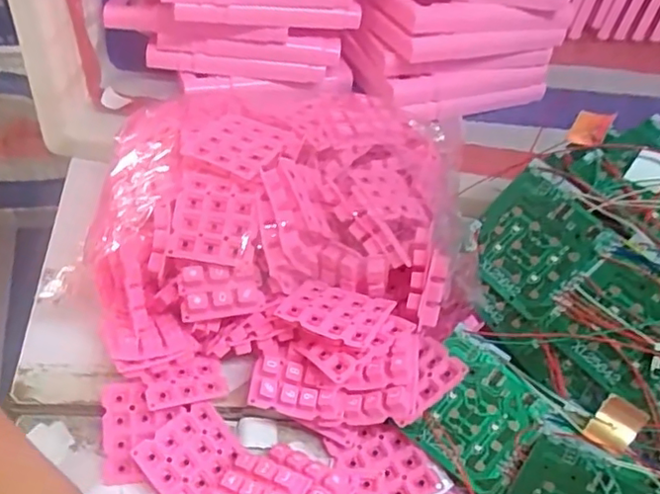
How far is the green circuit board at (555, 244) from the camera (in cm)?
36.5
